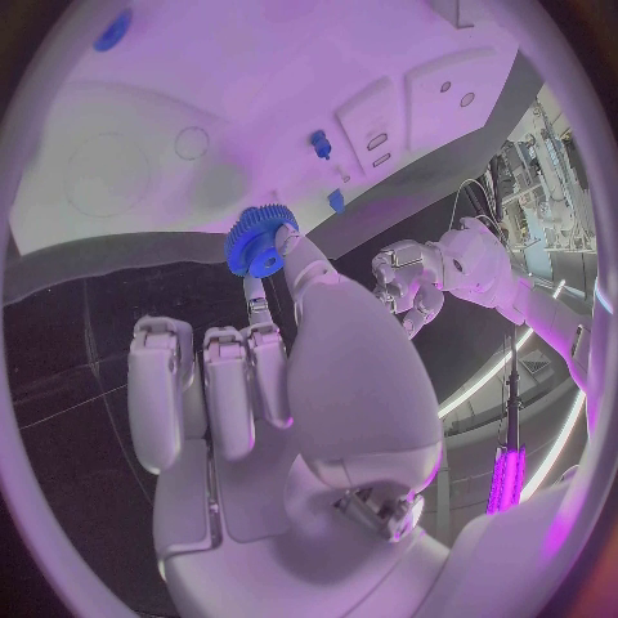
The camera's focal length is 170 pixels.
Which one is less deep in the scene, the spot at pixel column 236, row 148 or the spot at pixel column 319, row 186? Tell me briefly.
It's the spot at pixel column 236, row 148.
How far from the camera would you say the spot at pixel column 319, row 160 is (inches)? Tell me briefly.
Around 6.3 inches.
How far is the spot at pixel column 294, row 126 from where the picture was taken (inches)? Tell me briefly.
It's about 4.3 inches away.
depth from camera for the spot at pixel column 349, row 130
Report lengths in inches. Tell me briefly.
Around 4.9 inches.
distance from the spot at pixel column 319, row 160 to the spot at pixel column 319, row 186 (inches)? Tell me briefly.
1.8 inches or so.
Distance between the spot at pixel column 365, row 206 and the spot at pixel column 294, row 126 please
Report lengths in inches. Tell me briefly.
roughly 10.4 inches
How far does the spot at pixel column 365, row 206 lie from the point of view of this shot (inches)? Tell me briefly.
It's about 12.9 inches away.
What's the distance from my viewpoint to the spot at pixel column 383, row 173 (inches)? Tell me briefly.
8.6 inches.
